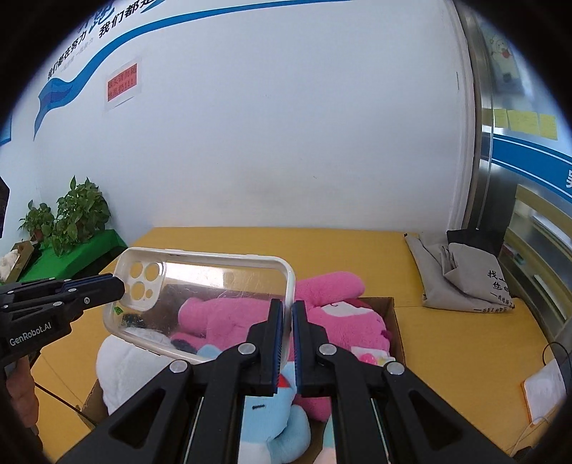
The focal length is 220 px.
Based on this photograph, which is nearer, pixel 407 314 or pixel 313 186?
pixel 407 314

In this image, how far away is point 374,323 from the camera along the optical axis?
0.259 m

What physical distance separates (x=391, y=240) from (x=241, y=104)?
2.207ft

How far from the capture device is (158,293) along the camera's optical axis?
13.8cm

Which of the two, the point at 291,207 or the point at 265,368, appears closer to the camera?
the point at 265,368

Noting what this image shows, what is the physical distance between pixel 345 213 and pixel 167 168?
0.704 m

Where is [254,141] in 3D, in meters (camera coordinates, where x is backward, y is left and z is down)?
(-0.661, 0.109, -0.347)

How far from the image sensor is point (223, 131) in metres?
0.653

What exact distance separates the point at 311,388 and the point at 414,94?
31.48 inches

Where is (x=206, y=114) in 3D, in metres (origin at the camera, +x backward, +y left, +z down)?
(-0.625, 0.282, -0.460)

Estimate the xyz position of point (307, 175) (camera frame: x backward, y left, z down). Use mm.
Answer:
(-698, -66, -235)

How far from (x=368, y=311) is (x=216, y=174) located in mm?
682

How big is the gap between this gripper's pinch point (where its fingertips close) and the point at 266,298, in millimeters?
15

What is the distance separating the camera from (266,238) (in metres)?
0.731

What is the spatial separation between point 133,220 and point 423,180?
1.267 metres

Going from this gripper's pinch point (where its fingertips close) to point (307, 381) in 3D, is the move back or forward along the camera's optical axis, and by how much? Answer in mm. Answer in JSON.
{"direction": "back", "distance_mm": 65}

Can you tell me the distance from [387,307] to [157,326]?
339 mm

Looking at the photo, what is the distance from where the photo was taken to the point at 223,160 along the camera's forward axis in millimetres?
706

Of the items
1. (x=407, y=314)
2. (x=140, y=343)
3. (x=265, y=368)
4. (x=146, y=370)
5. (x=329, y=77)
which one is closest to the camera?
(x=265, y=368)

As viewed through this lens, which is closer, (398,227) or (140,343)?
(140,343)

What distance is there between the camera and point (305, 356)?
75 millimetres

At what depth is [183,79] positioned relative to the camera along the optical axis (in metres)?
0.557

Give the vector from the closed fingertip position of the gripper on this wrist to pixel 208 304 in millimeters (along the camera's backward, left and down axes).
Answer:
(-7, 54, 2)

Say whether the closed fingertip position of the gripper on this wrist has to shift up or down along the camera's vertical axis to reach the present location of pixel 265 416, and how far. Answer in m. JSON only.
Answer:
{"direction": "down", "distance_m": 0.132}

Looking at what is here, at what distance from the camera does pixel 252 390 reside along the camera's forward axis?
2.51 inches

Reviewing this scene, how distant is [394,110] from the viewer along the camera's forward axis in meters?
0.539

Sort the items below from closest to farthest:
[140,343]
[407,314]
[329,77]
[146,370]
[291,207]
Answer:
[140,343]
[146,370]
[407,314]
[329,77]
[291,207]
